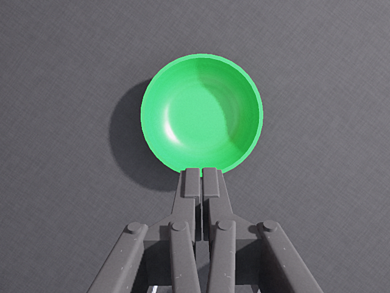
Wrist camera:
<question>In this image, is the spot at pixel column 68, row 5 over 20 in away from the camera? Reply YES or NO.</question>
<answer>NO</answer>
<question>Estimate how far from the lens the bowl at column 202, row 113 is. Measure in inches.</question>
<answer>11.1 in</answer>
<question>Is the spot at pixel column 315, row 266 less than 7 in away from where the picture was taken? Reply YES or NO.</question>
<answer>NO</answer>
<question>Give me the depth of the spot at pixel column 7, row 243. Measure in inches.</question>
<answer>11.4 in</answer>
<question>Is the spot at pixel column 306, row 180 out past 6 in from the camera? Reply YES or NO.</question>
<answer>YES</answer>
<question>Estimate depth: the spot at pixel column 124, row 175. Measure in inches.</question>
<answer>11.3 in</answer>
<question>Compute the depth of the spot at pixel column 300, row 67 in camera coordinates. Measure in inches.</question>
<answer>11.2 in</answer>
